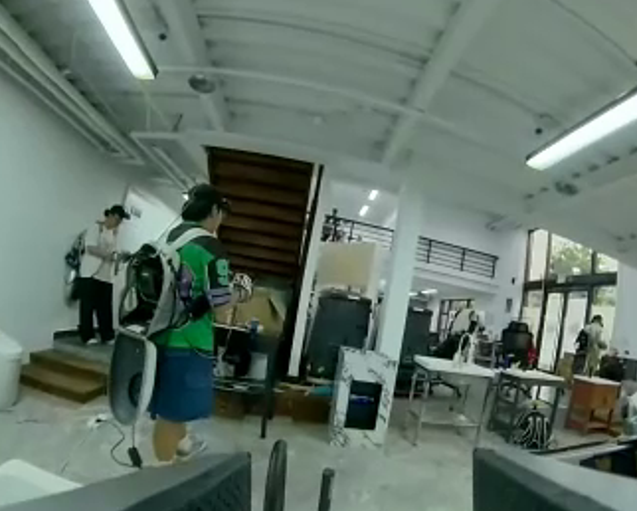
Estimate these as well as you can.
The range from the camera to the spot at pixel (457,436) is 252.2 cm.
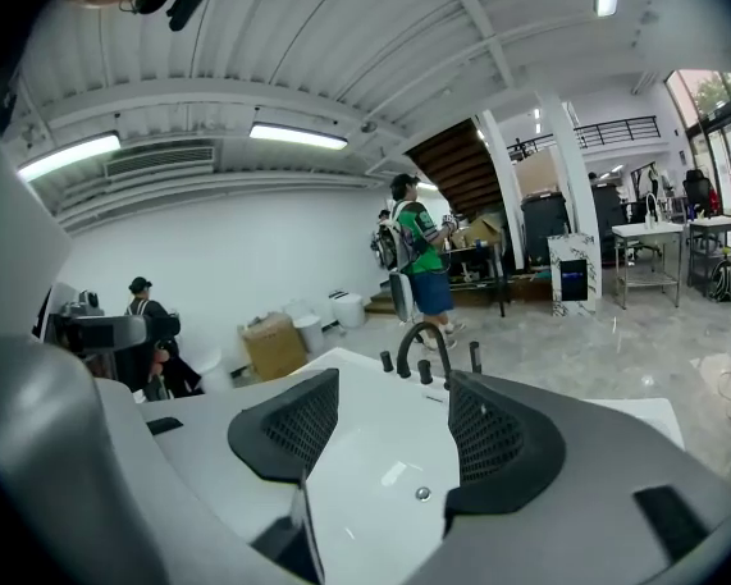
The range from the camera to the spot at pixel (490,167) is 269.5 cm.
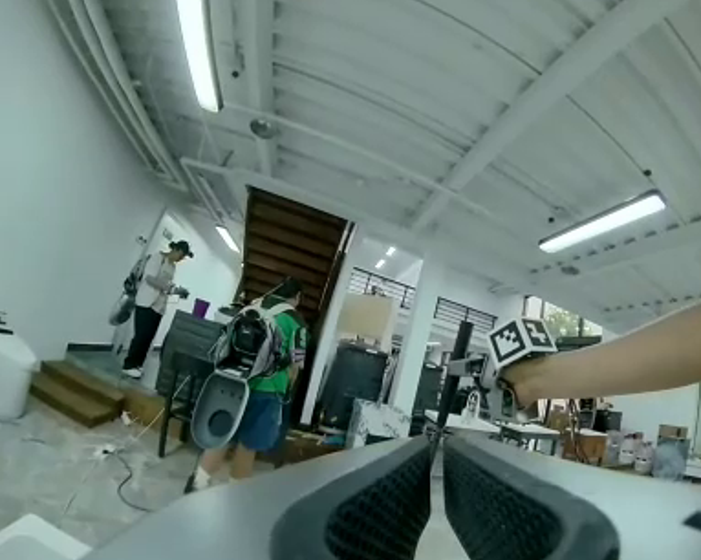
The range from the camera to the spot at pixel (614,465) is 267.5 cm.
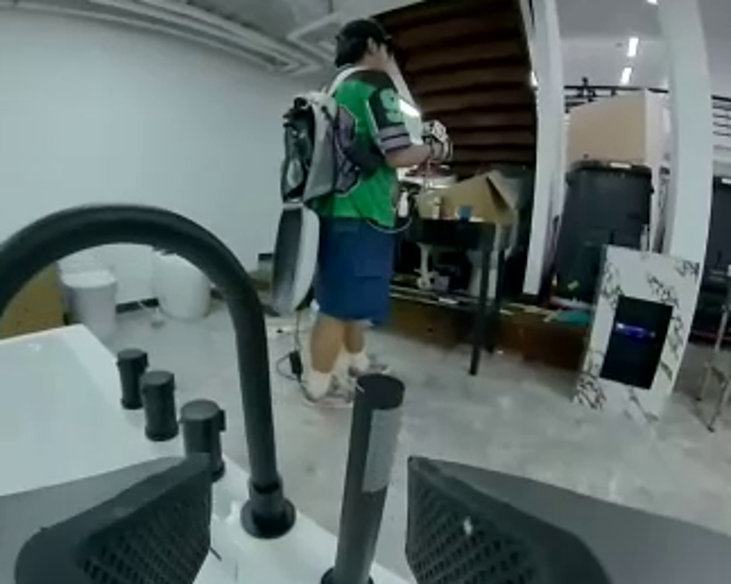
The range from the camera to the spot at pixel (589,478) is 116.6 cm.
